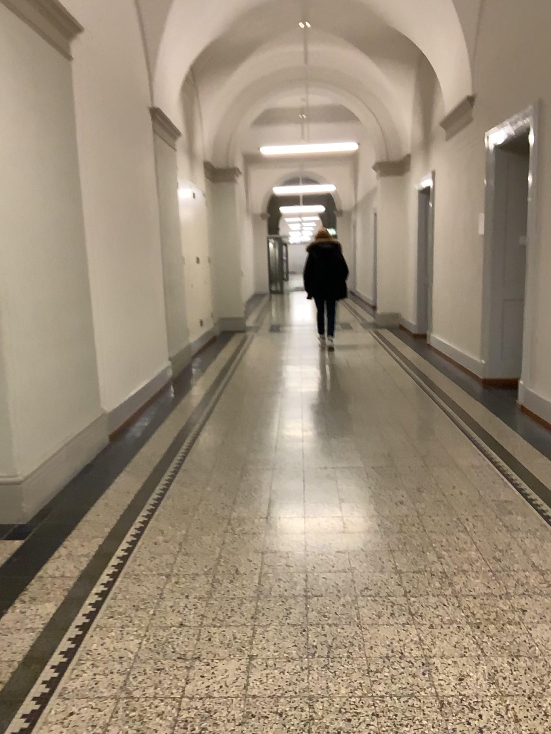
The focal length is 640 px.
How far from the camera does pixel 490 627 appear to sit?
2.36m

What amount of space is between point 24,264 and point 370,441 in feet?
8.51

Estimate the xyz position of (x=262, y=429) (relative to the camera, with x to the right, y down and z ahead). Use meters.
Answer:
(-0.10, 0.49, 4.98)

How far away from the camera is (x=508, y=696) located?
78.7 inches

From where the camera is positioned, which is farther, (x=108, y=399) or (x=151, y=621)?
(x=108, y=399)

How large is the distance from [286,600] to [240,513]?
943 mm

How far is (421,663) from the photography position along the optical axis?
2162mm

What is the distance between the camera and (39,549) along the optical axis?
3.11 metres

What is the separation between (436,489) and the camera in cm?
376

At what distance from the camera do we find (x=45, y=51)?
3937 millimetres

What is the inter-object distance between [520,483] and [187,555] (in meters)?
2.06

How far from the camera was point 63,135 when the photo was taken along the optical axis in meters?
4.24

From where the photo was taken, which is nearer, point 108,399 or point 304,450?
point 304,450

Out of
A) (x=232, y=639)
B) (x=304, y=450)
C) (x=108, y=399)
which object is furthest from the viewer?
(x=108, y=399)

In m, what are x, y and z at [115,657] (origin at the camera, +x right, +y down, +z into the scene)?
(-0.56, 1.02, 2.26)

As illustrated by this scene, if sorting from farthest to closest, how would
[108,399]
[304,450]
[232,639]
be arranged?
[108,399] > [304,450] > [232,639]

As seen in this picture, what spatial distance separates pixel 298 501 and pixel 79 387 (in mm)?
1785

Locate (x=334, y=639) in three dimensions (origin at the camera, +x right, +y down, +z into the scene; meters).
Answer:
(0.21, 0.98, 2.32)

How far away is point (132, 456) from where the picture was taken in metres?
4.47

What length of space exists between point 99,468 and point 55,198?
1774 millimetres

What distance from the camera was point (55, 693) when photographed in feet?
6.83

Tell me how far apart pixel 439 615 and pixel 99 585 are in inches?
55.5
